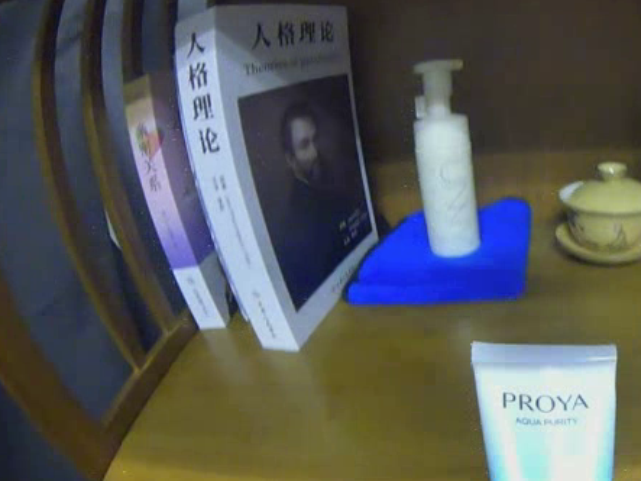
Compute the depth of point (356, 332) in camera coordinates. Tell me briefly.
Answer: Close to 323 millimetres.
Is point (482, 122) less than 560 millimetres from the camera?
Answer: yes
How much distance separates the camera from point (414, 267)? Tell me briefly.
Answer: 347 millimetres, roughly.
camera to point (510, 257) longer than camera to point (618, 319)?
Answer: yes
How far into the scene is point (384, 473), counting from the camera? Tell me briefly.
Answer: 201 millimetres from the camera.
Depth of point (298, 328) from the viewer? Tell me briefly.
Answer: It's roughly 328 millimetres from the lens.
